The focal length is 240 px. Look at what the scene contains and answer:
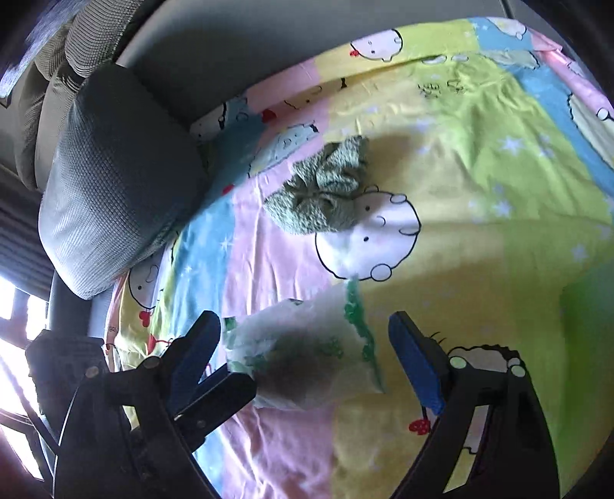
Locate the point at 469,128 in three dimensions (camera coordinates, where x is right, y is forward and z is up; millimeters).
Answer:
(134, 142, 101)

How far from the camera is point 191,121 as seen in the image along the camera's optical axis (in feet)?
1.159

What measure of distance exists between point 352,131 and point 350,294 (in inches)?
6.91

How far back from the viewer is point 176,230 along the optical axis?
12.43 inches

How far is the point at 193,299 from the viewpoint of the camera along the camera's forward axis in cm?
25.1

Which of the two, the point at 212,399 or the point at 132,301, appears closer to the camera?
the point at 212,399

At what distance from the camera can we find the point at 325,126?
245 mm

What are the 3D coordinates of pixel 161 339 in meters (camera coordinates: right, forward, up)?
(-0.204, 0.266, -0.125)

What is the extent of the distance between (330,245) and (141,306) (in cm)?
36.8

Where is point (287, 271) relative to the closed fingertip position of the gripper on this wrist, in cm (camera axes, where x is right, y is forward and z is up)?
(-1.7, 6.3, 2.0)

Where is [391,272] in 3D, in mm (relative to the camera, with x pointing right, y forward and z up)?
(53, 144, -14)

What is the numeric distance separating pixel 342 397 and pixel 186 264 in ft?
0.870

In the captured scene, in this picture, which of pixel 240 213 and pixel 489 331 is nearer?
pixel 489 331

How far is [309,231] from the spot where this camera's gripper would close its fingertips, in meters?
0.060

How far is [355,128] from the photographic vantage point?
0.697 ft

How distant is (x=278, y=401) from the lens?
0.109m

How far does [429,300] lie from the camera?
0.407 ft

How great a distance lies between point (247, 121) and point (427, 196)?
0.311 m

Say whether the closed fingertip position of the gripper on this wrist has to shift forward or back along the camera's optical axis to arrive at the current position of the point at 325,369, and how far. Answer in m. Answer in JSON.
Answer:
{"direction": "back", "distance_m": 0.026}

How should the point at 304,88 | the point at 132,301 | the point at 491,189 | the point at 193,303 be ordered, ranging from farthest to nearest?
1. the point at 132,301
2. the point at 304,88
3. the point at 193,303
4. the point at 491,189

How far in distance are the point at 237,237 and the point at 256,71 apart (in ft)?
0.859

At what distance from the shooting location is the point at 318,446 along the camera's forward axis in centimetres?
12.1

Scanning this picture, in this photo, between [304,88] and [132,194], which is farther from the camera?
[304,88]

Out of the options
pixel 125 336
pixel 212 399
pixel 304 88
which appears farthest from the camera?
pixel 125 336

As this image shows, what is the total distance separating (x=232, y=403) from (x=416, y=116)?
25.8cm

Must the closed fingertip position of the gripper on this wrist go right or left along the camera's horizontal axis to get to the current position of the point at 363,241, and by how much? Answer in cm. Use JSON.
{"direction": "right", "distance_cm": 3.8}

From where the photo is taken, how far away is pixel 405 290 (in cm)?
13.5
